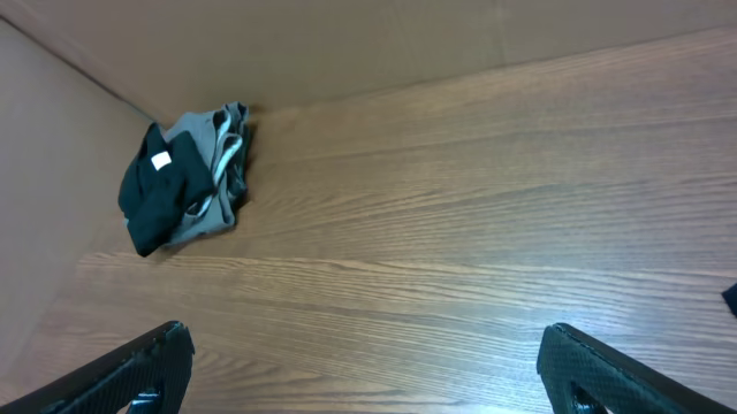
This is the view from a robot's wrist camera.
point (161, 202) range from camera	678 mm
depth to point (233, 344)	574 mm
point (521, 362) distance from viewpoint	409 mm
